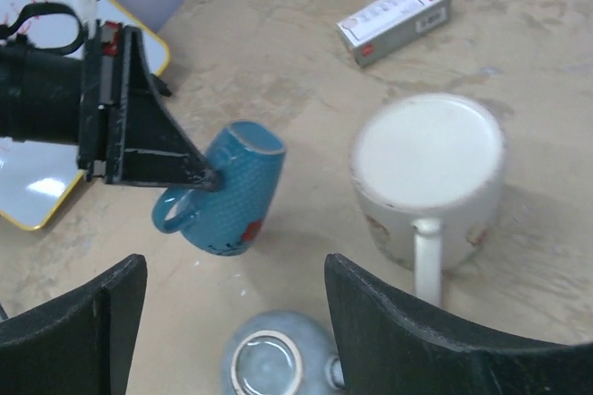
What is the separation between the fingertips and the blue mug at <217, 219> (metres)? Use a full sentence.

The distance separating the blue mug at <217, 219> from the fingertips is 0.17 metres.

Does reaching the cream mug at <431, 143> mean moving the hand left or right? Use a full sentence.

With the gripper as reference, the cream mug at <431, 143> sits to the right.

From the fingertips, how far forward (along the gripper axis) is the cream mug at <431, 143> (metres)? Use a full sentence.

Ignoring sideways offset, the cream mug at <431, 143> is ahead of the fingertips along the gripper's axis by 0.12 metres.

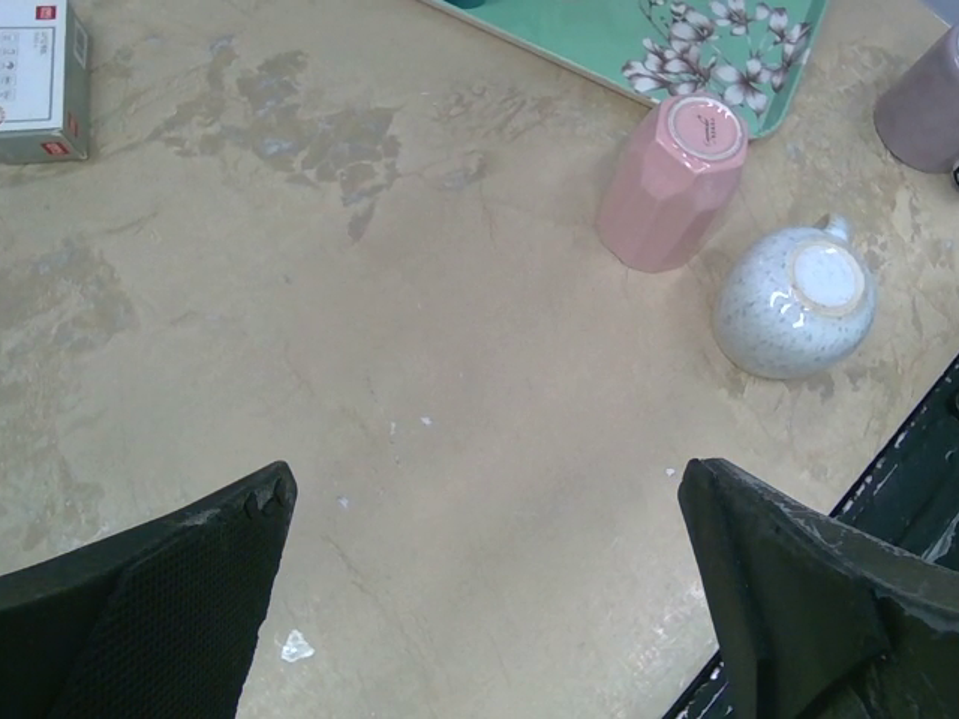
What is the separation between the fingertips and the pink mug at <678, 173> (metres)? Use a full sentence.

The distance separating the pink mug at <678, 173> from the fingertips is 0.29 metres.

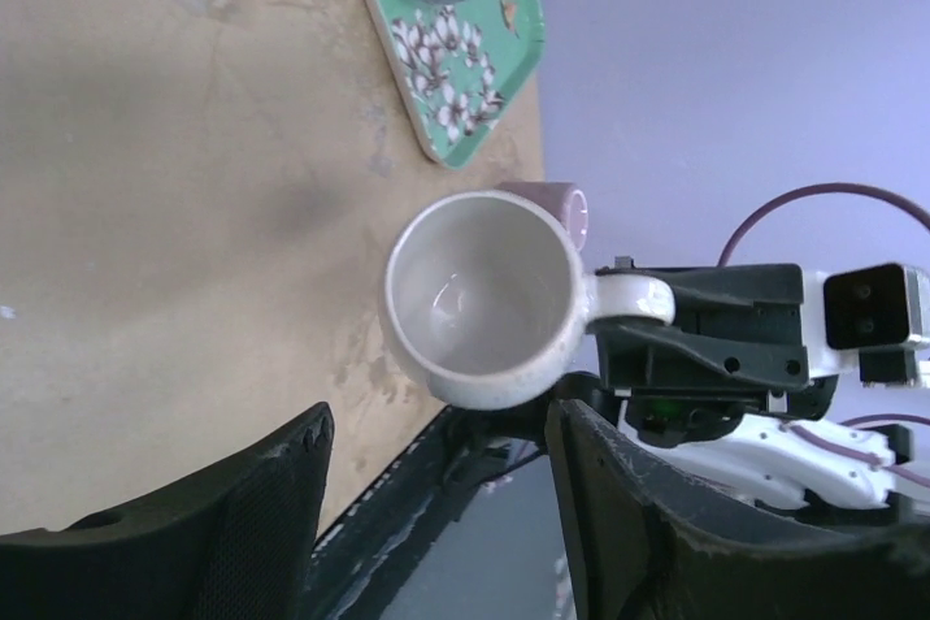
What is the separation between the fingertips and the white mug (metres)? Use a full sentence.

The distance separating the white mug from the fingertips is 0.11 metres.

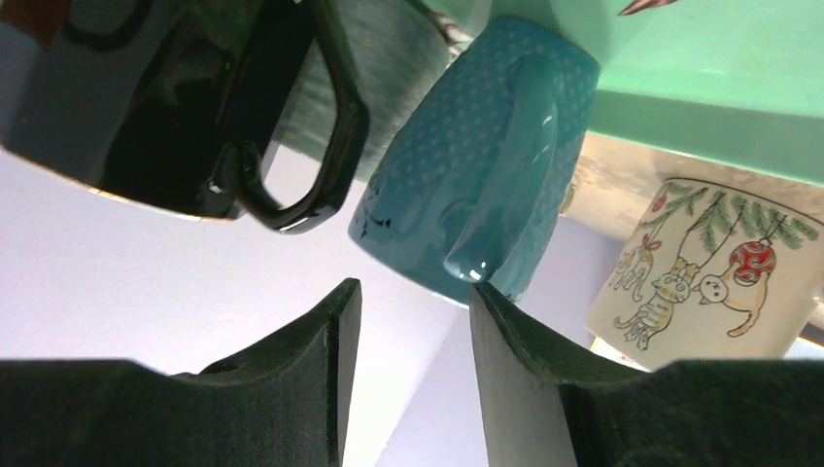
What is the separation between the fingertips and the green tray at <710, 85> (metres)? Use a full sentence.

The distance separating the green tray from the fingertips is 0.12 metres.

